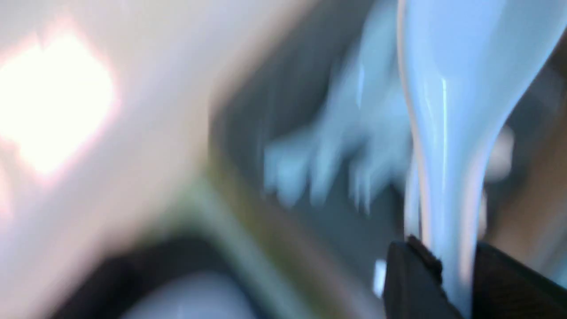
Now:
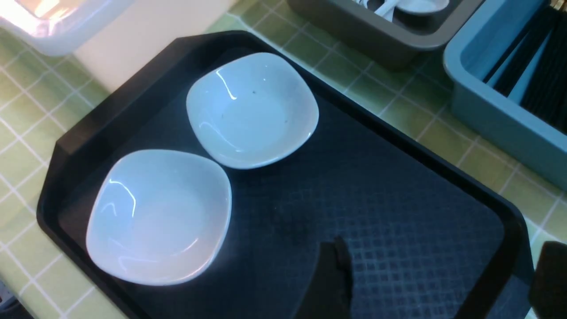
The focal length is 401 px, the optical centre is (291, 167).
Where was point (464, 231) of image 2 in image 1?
out of view
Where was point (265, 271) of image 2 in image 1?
out of view
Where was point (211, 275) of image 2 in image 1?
out of view
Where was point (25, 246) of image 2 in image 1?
out of view
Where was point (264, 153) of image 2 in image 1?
out of view
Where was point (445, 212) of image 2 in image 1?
out of view
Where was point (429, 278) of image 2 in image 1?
out of view
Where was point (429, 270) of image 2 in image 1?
out of view
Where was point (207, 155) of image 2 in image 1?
out of view
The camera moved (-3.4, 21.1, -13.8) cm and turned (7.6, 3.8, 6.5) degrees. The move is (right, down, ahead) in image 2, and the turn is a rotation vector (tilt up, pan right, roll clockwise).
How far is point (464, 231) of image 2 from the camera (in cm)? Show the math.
Match in image 1: out of view, so can't triangulate
Estimated depth ~ 37.9 cm
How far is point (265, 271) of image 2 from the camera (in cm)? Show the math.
Match in image 1: out of view, so can't triangulate
Estimated depth ~ 37.4 cm
